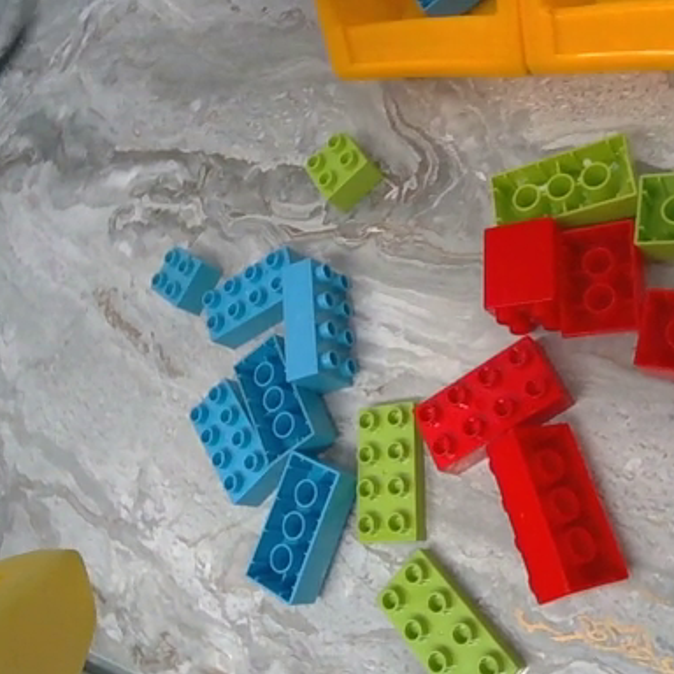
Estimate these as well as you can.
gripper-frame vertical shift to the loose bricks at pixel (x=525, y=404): Down 8 centimeters.
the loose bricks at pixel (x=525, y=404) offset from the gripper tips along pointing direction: 17 centimeters.
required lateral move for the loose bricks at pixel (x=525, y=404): Right.
